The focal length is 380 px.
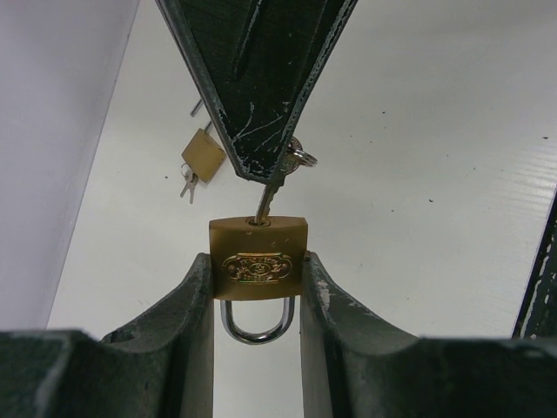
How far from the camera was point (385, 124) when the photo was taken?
0.412 m

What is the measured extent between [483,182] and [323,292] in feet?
1.028

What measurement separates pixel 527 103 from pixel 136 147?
0.557 metres

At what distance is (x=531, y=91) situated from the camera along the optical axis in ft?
1.131

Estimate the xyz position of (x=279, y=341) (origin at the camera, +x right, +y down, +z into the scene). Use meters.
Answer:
(0.001, 0.155, 0.439)

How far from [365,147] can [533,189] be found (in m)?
0.161

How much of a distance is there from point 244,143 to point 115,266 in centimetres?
58.0

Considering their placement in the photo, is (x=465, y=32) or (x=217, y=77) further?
(x=465, y=32)

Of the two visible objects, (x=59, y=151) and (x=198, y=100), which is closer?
(x=198, y=100)

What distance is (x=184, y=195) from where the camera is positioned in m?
0.560

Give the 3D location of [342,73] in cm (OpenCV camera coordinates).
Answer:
(7.5, -16.1, 45.0)

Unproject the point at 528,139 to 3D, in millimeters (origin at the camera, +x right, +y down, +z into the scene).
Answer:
(223, -62, 340)

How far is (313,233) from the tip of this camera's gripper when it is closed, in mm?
292

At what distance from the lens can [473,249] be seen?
0.350 meters

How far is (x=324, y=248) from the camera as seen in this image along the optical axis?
428mm

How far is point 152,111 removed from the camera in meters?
0.632

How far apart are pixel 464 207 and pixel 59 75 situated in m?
0.679

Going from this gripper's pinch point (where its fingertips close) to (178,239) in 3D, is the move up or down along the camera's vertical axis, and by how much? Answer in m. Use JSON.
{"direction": "down", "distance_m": 0.027}

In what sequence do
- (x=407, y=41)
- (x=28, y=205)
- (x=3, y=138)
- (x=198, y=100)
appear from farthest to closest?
1. (x=28, y=205)
2. (x=3, y=138)
3. (x=198, y=100)
4. (x=407, y=41)

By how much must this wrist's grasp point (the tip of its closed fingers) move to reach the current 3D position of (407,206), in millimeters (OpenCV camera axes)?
(138, -21, 237)

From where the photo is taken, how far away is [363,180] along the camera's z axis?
1.362ft

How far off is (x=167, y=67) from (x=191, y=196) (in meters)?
0.242

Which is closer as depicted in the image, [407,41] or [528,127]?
[528,127]

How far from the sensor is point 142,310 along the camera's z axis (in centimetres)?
57.2

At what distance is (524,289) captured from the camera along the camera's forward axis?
325 millimetres

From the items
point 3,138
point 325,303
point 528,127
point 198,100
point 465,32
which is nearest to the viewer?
point 325,303

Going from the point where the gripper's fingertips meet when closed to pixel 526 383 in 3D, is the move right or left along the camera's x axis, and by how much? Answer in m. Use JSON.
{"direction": "right", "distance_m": 0.027}
